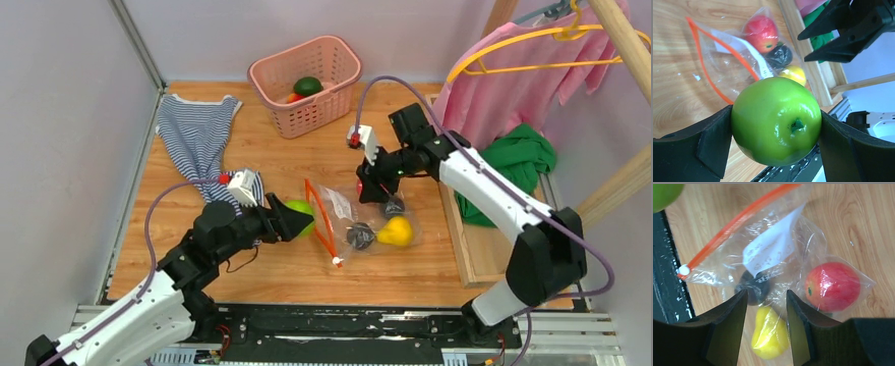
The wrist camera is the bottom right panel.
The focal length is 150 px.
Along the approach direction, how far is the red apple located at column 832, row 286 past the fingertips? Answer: 3.8 centimeters
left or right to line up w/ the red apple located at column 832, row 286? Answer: right
